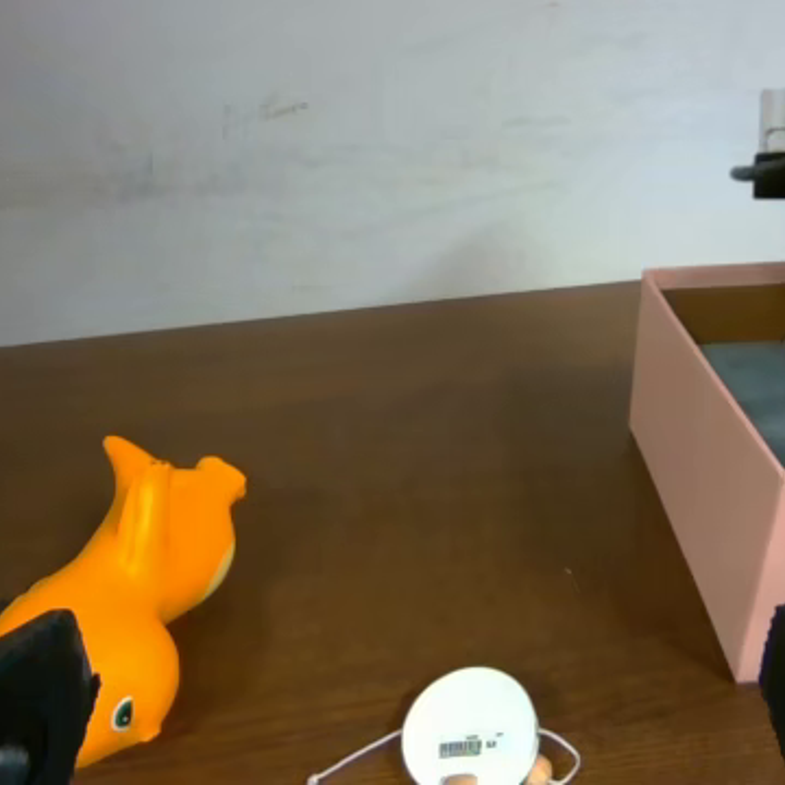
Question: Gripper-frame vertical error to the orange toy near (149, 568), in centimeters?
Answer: 11.1cm down

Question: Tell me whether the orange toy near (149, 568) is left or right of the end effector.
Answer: Left

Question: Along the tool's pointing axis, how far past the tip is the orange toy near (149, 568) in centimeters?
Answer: 14.8cm

